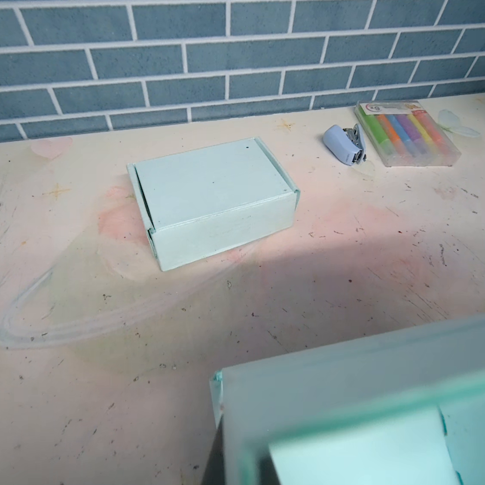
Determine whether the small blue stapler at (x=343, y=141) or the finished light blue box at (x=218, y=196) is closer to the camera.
The finished light blue box
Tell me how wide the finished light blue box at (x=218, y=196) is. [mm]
156 millimetres
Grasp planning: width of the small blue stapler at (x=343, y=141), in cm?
5.0 centimetres
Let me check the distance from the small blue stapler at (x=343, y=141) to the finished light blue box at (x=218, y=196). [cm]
21.2 centimetres
